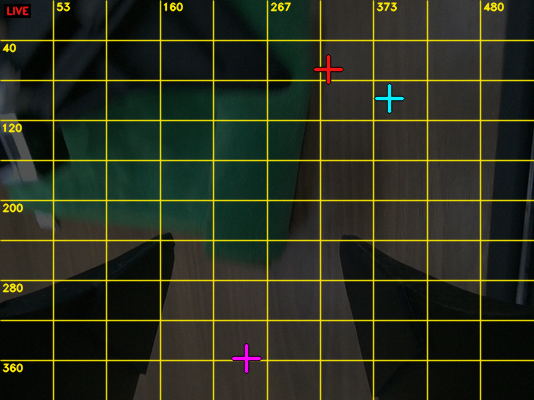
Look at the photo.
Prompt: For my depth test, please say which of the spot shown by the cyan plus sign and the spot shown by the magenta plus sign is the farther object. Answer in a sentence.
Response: Seen from the camera, of the spot shown by the cyan plus sign and the spot shown by the magenta plus sign the further one is the spot shown by the magenta plus sign.

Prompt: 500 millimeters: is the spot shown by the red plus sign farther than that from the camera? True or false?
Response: false

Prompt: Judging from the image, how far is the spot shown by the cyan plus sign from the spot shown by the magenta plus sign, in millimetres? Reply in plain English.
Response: Straight-line distance, the spot shown by the cyan plus sign to the spot shown by the magenta plus sign: 212 millimeters.

